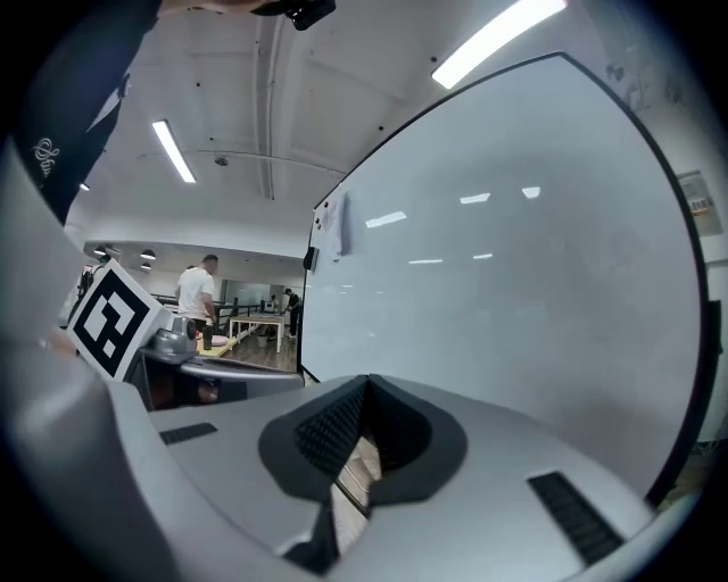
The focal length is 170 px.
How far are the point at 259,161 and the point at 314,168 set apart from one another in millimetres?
970

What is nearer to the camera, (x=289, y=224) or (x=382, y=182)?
(x=382, y=182)

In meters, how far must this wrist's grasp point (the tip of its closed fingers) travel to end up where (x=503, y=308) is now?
0.245

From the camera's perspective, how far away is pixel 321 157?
2277mm

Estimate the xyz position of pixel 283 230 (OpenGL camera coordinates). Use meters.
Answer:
(-1.753, 1.273, -3.260)

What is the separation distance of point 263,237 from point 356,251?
3.417 metres

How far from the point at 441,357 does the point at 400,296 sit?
0.160 metres

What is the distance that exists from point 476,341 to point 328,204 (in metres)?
0.848

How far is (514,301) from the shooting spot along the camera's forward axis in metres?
0.210

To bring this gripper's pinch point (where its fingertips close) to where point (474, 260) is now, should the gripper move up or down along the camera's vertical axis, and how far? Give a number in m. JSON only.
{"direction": "up", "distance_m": 0.105}

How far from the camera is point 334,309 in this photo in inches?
24.30

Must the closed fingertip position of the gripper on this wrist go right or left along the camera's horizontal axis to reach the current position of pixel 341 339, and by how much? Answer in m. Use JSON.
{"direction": "left", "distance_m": 0.081}

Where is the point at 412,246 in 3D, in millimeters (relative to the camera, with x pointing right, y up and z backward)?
(101, 102, -376)

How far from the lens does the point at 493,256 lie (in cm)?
24.1

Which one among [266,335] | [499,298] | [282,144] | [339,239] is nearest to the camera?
[499,298]

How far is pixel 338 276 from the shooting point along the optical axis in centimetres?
62.3

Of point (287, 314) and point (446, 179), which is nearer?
point (446, 179)

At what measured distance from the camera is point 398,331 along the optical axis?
1.246ft

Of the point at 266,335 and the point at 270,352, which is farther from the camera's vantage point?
the point at 266,335

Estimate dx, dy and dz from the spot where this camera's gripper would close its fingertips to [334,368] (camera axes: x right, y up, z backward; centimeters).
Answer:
(-11.0, -22.5, -46.9)

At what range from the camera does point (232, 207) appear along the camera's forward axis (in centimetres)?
272.3

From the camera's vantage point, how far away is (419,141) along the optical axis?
0.380 m

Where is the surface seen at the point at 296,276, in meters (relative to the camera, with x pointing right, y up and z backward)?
(-1.825, 0.366, -4.177)

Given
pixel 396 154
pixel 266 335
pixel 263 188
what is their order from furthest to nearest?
1. pixel 266 335
2. pixel 263 188
3. pixel 396 154

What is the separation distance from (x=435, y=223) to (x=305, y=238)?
3.604m

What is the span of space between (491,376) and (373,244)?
41.8cm

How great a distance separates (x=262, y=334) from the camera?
377.1 cm
